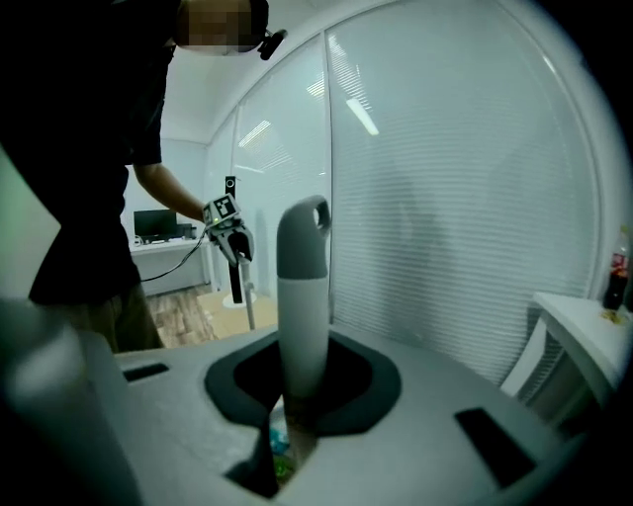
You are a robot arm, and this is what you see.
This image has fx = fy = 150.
How far back from the lens is the surface at (434, 310)?
Answer:
About 43.1 centimetres
I'd like the distance from the camera to the surface at (325, 162).
Answer:
About 63.4 centimetres
Depth reading at the surface at (418, 308)?
Answer:
About 47.0 centimetres
how far is the surface at (418, 308) from the surface at (434, 310) in real life
Answer:
About 5.8 centimetres
So is the surface at (410, 203) further from the camera than 20 centimetres, would you say? Yes or no?
Answer:
Yes
